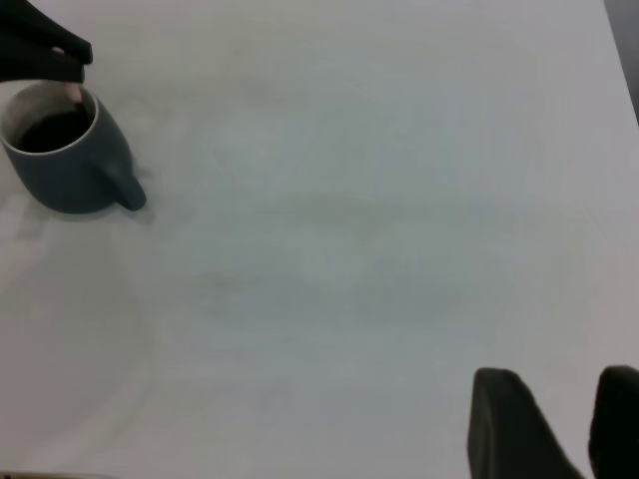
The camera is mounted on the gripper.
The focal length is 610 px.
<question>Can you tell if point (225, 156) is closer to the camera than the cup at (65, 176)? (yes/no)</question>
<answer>No.</answer>
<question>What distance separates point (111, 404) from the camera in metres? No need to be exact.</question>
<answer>The distance from the camera to point (111, 404) is 0.47 meters.</answer>
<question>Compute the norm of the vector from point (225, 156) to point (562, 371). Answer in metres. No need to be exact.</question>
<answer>A string stretched from point (225, 156) to point (562, 371) would measure 0.35 meters.</answer>
